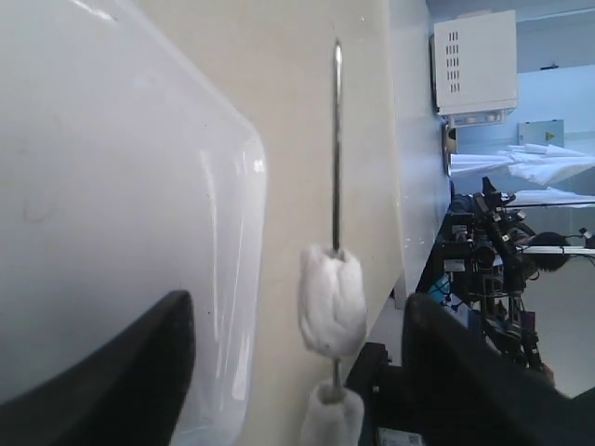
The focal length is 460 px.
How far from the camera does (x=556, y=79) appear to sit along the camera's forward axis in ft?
14.425

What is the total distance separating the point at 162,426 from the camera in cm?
9.7

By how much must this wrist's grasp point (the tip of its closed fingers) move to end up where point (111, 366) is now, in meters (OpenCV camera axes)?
(-0.034, -0.003, -0.040)

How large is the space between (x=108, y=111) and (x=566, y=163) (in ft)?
12.883

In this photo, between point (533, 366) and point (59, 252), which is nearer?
point (59, 252)

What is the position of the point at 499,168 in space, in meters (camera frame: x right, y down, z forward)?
(1.591, -0.261, 3.606)

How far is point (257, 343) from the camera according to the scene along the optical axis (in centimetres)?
30.8

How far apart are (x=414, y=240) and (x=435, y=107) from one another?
739mm

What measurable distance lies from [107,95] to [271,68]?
0.189 metres

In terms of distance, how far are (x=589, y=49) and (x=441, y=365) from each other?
4.792 meters

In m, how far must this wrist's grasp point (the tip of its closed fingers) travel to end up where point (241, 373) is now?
0.172

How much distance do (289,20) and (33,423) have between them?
0.395 metres

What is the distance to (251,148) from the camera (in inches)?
11.97

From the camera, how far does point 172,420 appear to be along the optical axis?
0.333 ft

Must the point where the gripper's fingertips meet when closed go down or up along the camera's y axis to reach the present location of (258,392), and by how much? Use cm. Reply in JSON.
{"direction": "down", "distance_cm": 9.5}

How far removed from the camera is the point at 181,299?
0.359 feet

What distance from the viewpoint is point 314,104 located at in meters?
0.456

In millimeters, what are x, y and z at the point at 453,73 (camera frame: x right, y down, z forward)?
(498, -407, 1462)

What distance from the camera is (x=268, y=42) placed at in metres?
0.362

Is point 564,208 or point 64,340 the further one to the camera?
point 564,208

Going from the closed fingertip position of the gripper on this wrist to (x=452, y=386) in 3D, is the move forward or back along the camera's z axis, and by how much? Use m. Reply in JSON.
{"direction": "back", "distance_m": 0.032}

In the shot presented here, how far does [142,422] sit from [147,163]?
149mm

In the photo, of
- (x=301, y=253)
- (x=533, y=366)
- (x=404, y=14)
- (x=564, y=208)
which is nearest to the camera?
(x=301, y=253)

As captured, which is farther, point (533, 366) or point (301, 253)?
point (533, 366)

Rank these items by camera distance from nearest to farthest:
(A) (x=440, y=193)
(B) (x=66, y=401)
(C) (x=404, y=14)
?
(B) (x=66, y=401), (C) (x=404, y=14), (A) (x=440, y=193)

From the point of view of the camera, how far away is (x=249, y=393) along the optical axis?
295 millimetres

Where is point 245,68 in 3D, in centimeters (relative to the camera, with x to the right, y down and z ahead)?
(-3.6, -9.4, 32.4)
